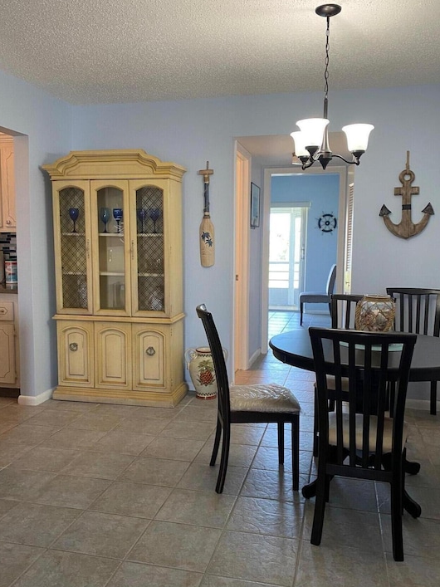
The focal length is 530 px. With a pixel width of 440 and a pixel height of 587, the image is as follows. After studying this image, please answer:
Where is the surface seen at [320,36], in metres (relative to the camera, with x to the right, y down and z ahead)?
(0.57, -1.45, 3.01)

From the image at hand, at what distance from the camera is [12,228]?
14.3 feet

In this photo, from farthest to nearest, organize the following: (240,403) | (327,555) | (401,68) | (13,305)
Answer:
(13,305) > (401,68) > (240,403) > (327,555)

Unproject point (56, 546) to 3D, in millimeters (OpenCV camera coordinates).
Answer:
(-706, 1095, 2276)

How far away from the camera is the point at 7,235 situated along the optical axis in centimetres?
476

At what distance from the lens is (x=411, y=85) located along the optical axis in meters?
3.98

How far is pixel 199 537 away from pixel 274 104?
10.7 ft

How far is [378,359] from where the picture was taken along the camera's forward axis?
2.47m

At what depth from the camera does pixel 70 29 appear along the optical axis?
2865 millimetres

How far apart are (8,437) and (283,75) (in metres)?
3.13

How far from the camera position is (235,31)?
291cm

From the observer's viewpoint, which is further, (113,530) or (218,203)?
(218,203)

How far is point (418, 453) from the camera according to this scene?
334 cm

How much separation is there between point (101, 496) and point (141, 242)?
6.86 ft

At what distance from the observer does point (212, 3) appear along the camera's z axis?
8.42ft

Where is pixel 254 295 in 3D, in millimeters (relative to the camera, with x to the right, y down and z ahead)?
(374, 27, 5820)

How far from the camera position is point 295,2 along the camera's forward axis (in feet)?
8.43

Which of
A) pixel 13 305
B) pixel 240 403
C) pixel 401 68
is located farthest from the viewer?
pixel 13 305

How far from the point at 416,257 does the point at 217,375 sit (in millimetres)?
2105

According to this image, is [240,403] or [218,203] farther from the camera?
[218,203]

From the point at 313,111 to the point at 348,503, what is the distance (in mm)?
2909

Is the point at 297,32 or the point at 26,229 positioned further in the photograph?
the point at 26,229

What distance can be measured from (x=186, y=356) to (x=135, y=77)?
2260 millimetres
